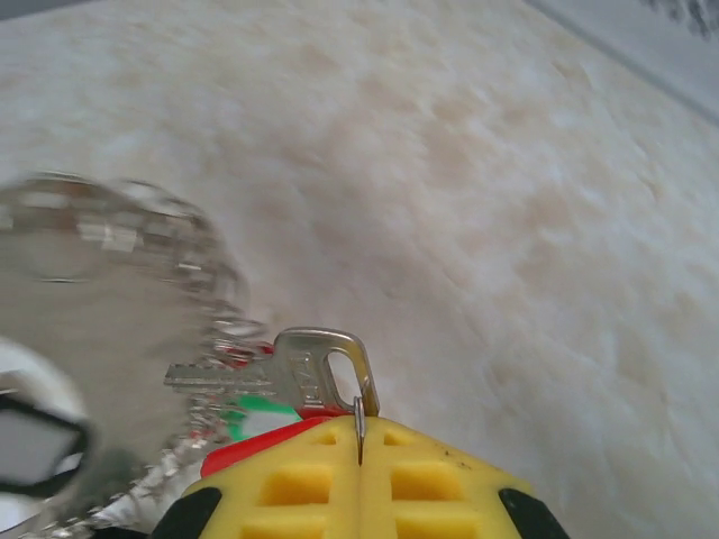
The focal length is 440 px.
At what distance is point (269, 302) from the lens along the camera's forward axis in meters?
0.292

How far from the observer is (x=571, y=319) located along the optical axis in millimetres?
291

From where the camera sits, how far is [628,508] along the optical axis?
23.2cm

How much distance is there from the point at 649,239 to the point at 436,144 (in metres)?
0.181

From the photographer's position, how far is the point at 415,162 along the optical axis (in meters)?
0.366

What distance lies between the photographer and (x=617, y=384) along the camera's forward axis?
268mm

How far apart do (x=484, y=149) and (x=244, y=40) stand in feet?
0.907

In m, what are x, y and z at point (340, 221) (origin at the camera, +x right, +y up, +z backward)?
(-0.014, 0.039, -0.330)

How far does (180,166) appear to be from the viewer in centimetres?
35.6

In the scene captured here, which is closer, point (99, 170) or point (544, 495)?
point (544, 495)

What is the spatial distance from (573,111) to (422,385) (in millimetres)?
306

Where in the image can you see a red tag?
[242, 453]

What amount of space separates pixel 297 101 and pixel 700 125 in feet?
1.220

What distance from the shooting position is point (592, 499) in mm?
233

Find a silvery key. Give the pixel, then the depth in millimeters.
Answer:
[298,376], 96 millimeters

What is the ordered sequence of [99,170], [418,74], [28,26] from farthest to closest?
[28,26] > [418,74] > [99,170]

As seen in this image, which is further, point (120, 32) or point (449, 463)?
point (120, 32)

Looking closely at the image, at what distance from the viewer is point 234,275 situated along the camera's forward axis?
0.302 meters

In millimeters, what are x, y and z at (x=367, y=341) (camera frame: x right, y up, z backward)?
(5, -43, -278)
